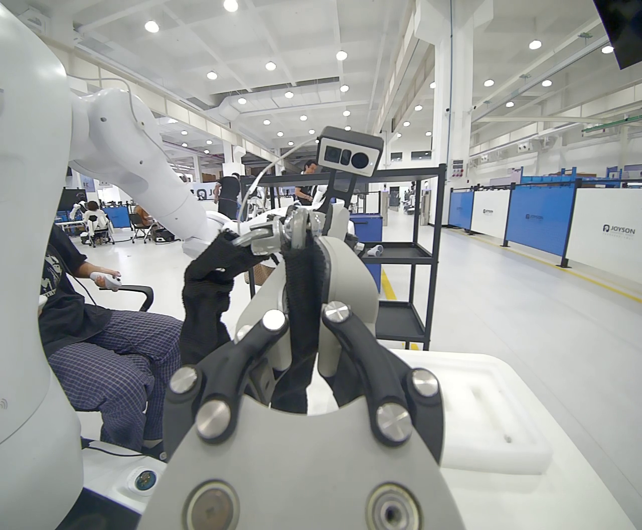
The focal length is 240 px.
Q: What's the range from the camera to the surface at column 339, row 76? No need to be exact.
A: 5.5 m.
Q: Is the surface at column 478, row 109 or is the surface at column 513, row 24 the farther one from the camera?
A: The surface at column 478, row 109.
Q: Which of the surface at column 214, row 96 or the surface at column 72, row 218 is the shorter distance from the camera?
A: The surface at column 72, row 218.
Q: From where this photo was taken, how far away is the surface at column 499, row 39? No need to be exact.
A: 3.8 m.
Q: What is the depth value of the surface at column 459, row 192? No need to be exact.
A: 5.1 m.
